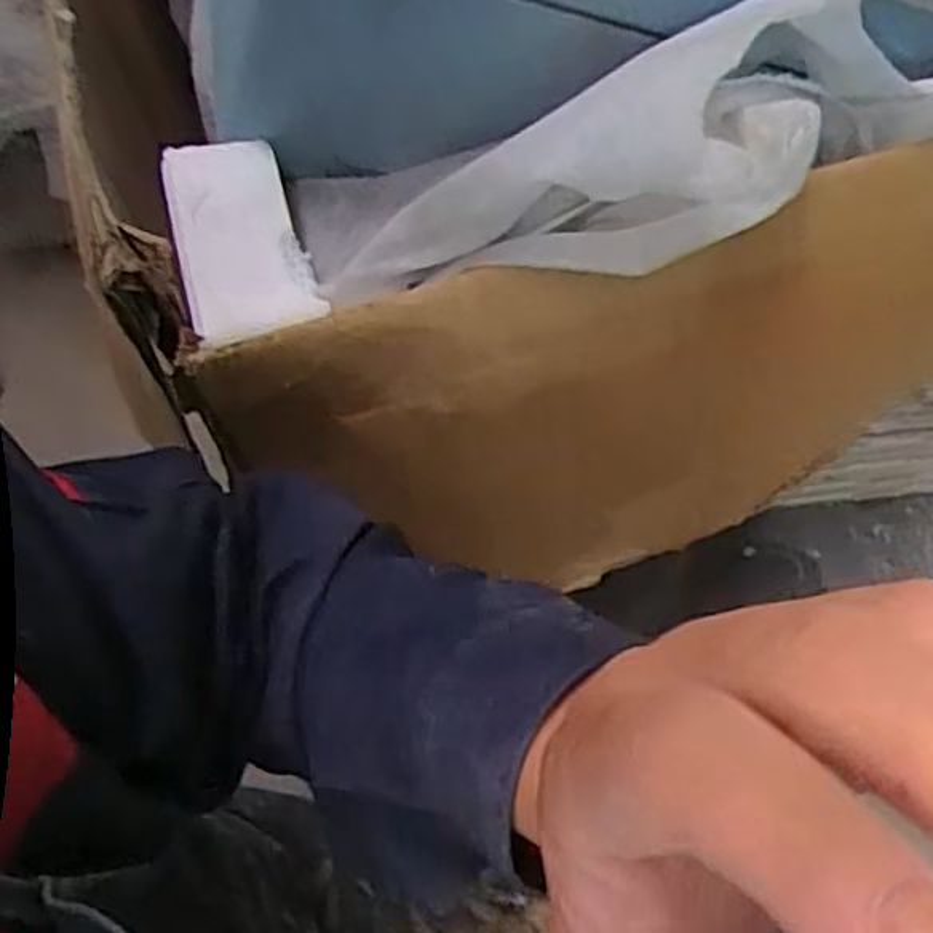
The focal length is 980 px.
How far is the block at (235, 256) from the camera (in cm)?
46.0
